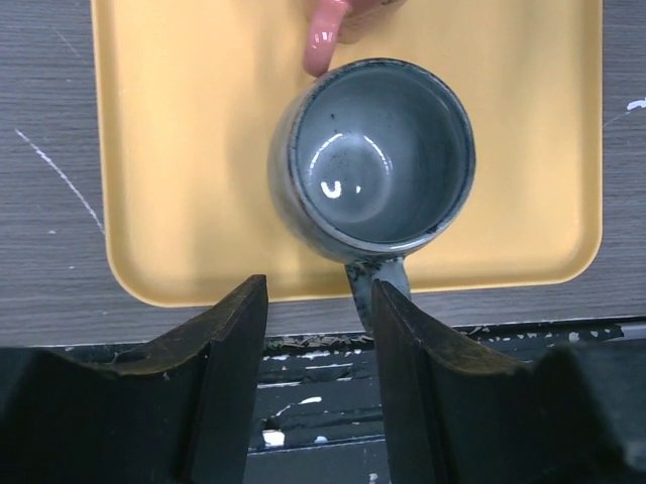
Looking at the gripper, you'd find the yellow tray at x=198, y=76 off to the left in this shot.
In the photo, the grey cup at x=373, y=148 appears, relative to the yellow tray at x=198, y=76, more to the right.
